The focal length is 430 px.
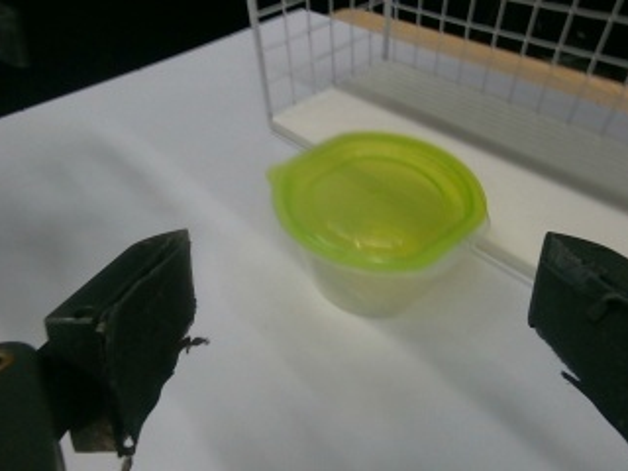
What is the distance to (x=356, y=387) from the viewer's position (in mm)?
210

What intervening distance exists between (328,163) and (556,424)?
0.169 meters

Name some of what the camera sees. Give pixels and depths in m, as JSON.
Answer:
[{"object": "cup", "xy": [379, 216], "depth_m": 0.211}]

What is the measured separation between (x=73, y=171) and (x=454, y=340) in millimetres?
318

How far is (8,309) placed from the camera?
0.255m

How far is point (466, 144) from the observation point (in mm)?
322

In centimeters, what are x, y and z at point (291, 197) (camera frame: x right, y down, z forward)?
(-1.1, -1.9, 21.7)

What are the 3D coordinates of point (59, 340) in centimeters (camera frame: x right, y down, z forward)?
(-3.7, 1.5, 6.3)

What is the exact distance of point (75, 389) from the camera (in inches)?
2.57

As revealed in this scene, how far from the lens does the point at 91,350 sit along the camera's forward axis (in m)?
0.063

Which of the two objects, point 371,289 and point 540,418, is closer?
point 540,418

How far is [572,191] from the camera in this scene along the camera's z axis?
27.8cm

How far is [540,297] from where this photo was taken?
0.086 m

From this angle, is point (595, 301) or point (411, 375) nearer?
point (595, 301)

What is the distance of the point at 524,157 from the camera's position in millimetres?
306

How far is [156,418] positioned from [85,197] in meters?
0.196

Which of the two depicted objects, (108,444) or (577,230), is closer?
(108,444)

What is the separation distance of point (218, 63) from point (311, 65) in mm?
107
